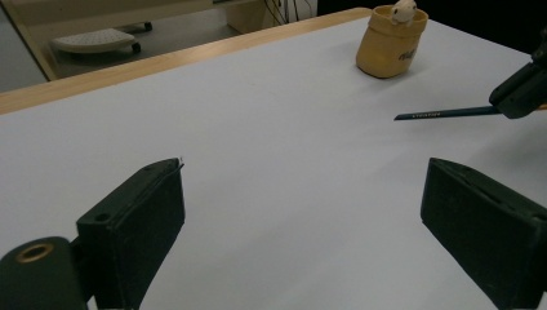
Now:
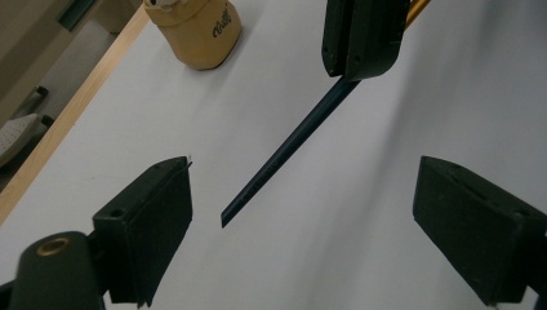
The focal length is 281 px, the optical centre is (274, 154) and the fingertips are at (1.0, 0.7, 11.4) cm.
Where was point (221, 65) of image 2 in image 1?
[384, 79]
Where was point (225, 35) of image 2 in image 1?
[403, 63]
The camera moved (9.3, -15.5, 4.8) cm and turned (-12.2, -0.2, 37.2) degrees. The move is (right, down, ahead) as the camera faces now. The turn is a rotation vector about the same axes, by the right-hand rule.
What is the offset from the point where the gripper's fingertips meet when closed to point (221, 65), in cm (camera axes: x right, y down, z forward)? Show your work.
Same point in image 1: (384, 79)
Lens distortion: small
With the camera's turn undone = (384, 79) rotated by (12.2, 0.2, -37.2) degrees = (302, -46)
Shift in y = -46 − 65 = -111 px
Pixels from centre = -46 − 154 = -200 px
Depth = (focal length × move down − pixels from centre × move ahead) ÷ shift = (281 × (-15.5) − (-200) × 4.8) ÷ (-111) = (-4355.5 − (-960)) ÷ (-111) = -3395.5 ÷ (-111) = 30.6 cm
Right of the camera = (x − centre x) × depth ÷ focal length = (221 − 274) × 30.6 ÷ 281 = -5.8 cm
Down from the camera = (y − centre y) × depth ÷ focal length = (65 − 154) × 30.6 ÷ 281 = -9.7 cm
From the fingertips = (right, down, depth) − fingertips = (-5.8, -9.7, 30.6) − (1.0, 0.7, 11.4) = (-6.8, -10.4, 19.2) cm
Would closing now pinch that exact spot? no
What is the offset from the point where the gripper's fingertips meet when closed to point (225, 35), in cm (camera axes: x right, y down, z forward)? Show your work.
Same point in image 1: (403, 63)
Lens distortion: small
With the camera's turn undone = (403, 63) rotated by (12.2, 0.2, -37.2) degrees = (308, -77)
Shift in y = -77 − 35 = -112 px
Pixels from centre = -77 − 154 = -231 px
Depth = (focal length × move down − pixels from centre × move ahead) ÷ shift = (281 × (-15.5) − (-231) × 4.8) ÷ (-112) = (-4355.5 − (-1108.8)) ÷ (-112) = -3246.7 ÷ (-112) = 29.0 cm
Right of the camera = (x − centre x) × depth ÷ focal length = (225 − 274) × 29.0 ÷ 281 = -5.1 cm
Down from the camera = (y − centre y) × depth ÷ focal length = (35 − 154) × 29.0 ÷ 281 = -12.3 cm
From the fingertips = (right, down, depth) − fingertips = (-5.1, -12.3, 29.0) − (1.0, 0.7, 11.4) = (-6.1, -13.0, 17.6) cm
Would closing now pinch that exact spot? no
